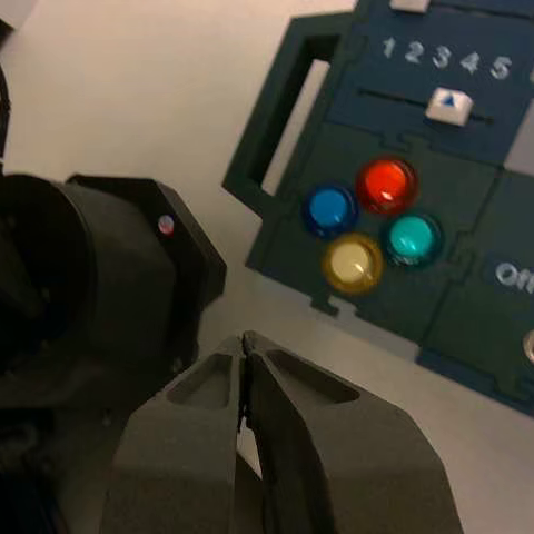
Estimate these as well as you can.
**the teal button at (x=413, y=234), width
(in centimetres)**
2.3 centimetres

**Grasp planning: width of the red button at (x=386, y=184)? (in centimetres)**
3.1 centimetres

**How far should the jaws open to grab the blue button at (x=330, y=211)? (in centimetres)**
2.9 centimetres

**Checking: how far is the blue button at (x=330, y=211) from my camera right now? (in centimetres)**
26.5 centimetres

